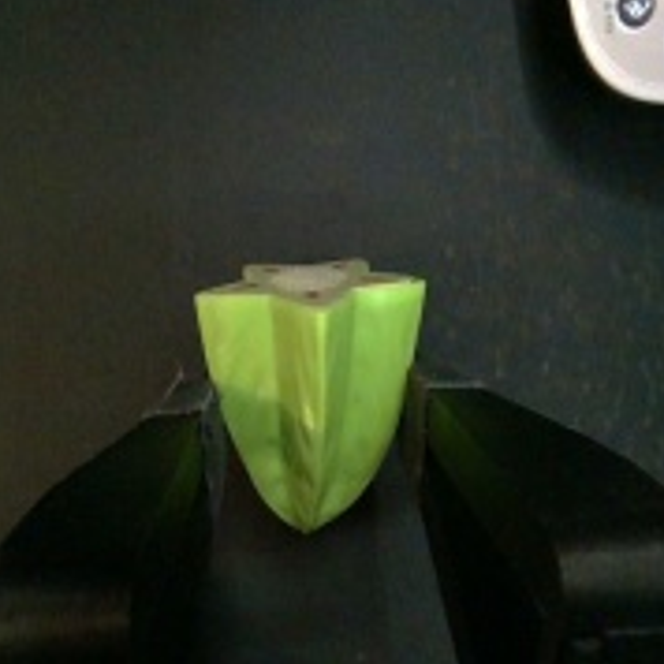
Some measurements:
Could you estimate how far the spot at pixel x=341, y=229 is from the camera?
The photo places the spot at pixel x=341, y=229 at a depth of 0.178 metres.
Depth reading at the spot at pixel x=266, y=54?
The z-distance from the camera to the spot at pixel x=266, y=54 is 0.180 metres.
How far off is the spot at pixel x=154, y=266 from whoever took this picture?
In camera coordinates, the spot at pixel x=154, y=266 has a depth of 0.173 metres.
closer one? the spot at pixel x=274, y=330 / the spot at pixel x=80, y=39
Of the spot at pixel x=274, y=330 and the spot at pixel x=80, y=39, the lower depth value goes to the spot at pixel x=274, y=330.
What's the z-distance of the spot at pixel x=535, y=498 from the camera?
Relative to the camera, the spot at pixel x=535, y=498 sits at a depth of 0.083 metres.
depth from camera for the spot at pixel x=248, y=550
The photo places the spot at pixel x=248, y=550 at a depth of 0.169 metres.
